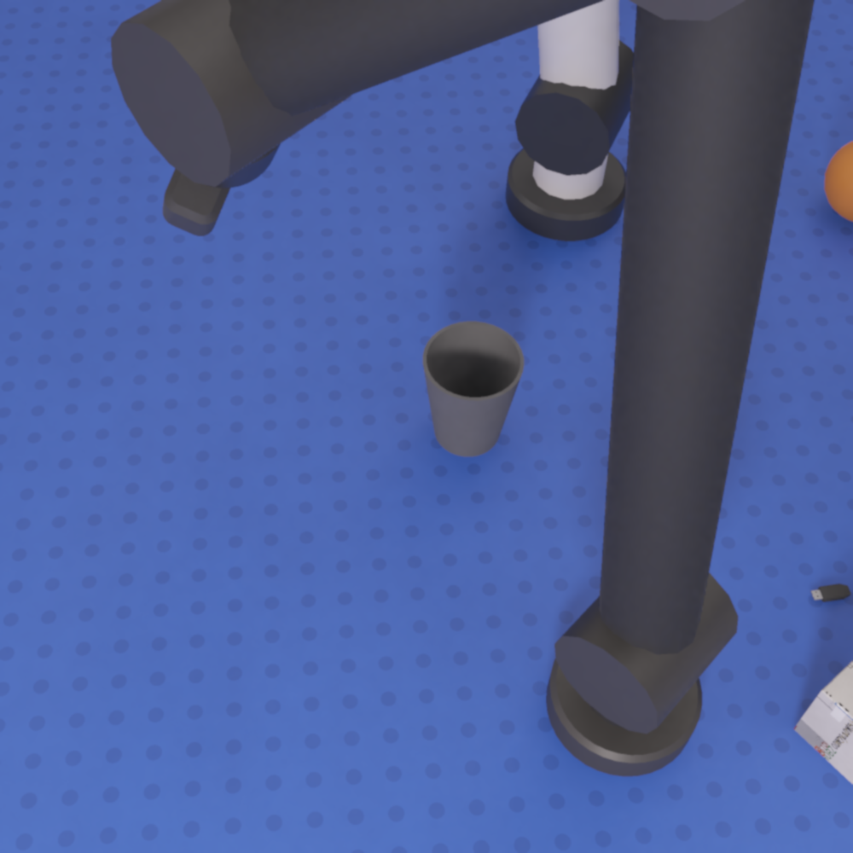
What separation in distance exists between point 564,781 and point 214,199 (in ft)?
1.514

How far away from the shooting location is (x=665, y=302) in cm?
51.7

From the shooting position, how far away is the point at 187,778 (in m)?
0.833

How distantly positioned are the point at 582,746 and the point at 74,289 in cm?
61.1

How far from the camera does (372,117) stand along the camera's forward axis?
4.066ft

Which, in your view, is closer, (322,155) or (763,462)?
(763,462)

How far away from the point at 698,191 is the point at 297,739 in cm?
53.3

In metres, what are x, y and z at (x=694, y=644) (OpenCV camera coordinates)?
(0.167, 0.136, 0.748)

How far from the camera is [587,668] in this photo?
30.06 inches

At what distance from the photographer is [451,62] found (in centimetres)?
129.4

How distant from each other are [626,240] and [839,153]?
2.338ft

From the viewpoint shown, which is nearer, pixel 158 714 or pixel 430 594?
pixel 158 714

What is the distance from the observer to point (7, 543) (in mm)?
937

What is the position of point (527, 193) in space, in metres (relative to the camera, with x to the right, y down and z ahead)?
(0.095, -0.220, 1.129)

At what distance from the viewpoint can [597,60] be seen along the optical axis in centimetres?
100.8

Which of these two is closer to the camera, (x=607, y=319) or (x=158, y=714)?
(x=158, y=714)

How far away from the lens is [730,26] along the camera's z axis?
1.357ft
